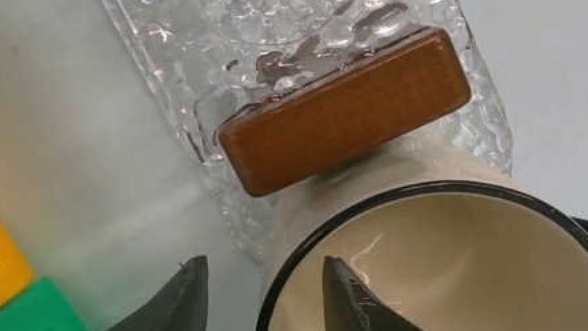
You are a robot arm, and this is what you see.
What's the minimum gripper opening that fits around the brown block? Answer in a sentence. Width-wise, the brown block comes in at 1.9 cm.
How far away from the viewer does the brown block sit? Answer in a sentence. The distance from the camera to the brown block is 12.6 cm.
What's the real length of the brown block, longest dimension? Answer in a sentence. Measured end to end, the brown block is approximately 5.9 cm.
What's the z-distance of the mug from the camera? Answer in a sentence. The mug has a depth from the camera of 15.3 cm.
